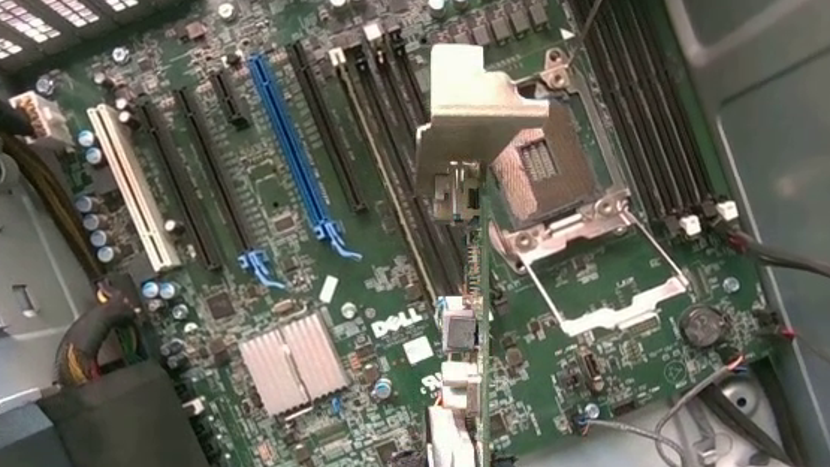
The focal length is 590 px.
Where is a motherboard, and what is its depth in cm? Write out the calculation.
Location: (241, 175)
Endpoints: (141, 300), (693, 101)
Size in the image = sqrt((693 - 141)**2 + (300 - 101)**2) = 587 px
True size ~ 30.8 cm
Depth = focal length * true size / size in the image = 590 * 30.8 / 587 = 31.0 cm
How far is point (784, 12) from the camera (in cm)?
23.7
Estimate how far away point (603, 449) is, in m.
0.34
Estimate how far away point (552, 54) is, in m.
0.30
